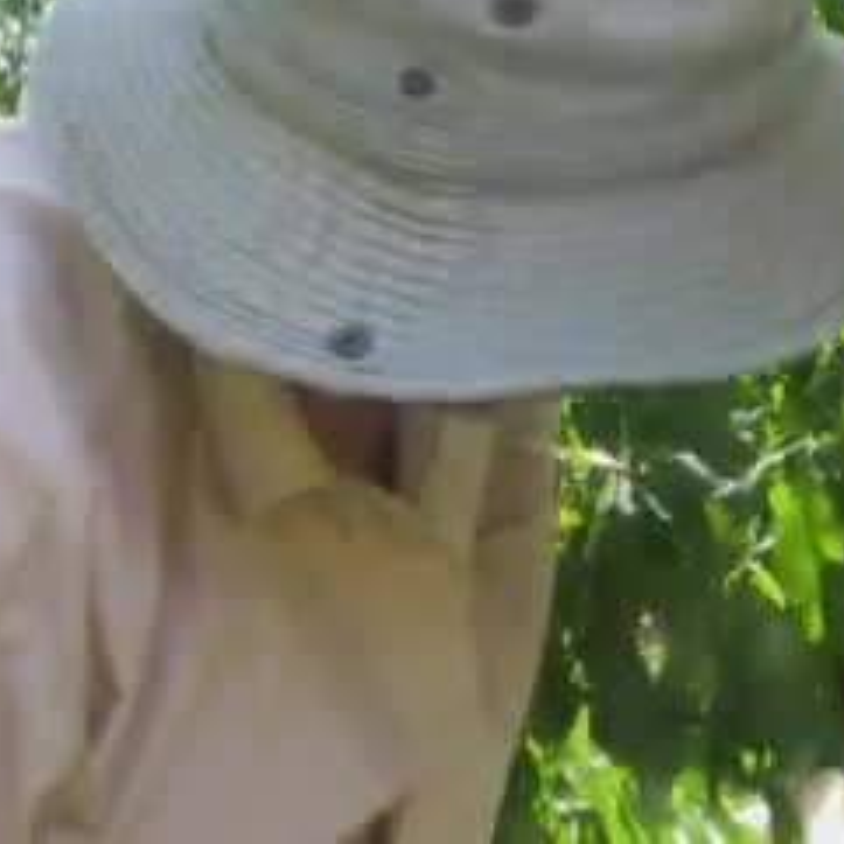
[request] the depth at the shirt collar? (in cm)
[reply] 146
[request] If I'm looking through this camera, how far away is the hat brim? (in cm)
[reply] 137
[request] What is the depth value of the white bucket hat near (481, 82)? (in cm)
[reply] 137
